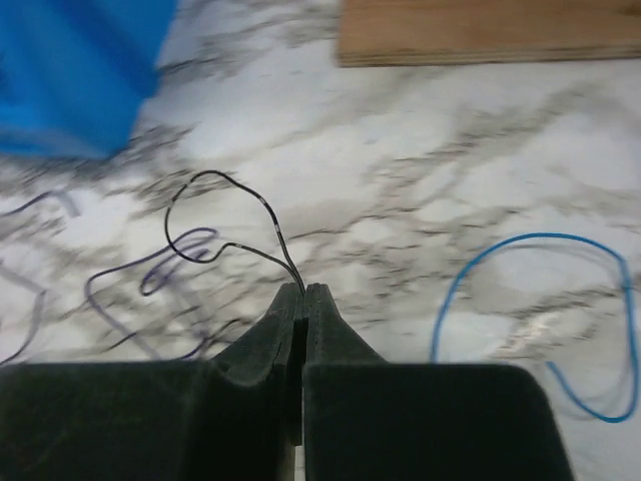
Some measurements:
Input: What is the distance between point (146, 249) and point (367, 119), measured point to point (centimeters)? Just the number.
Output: 15.1
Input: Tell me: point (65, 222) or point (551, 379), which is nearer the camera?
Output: point (551, 379)
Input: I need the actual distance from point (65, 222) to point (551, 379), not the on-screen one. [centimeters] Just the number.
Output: 28.8
